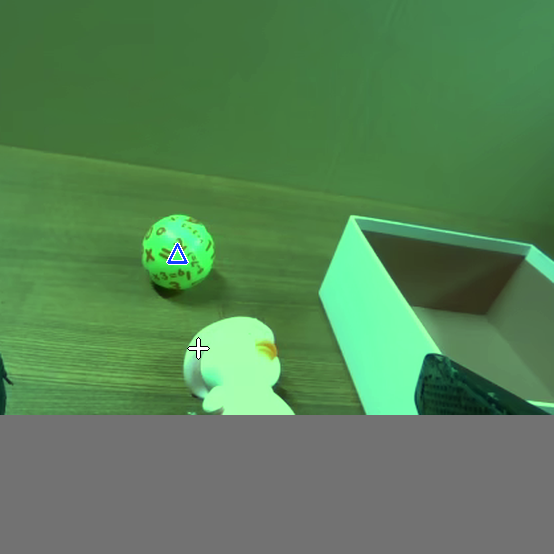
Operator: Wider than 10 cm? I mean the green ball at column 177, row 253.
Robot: no
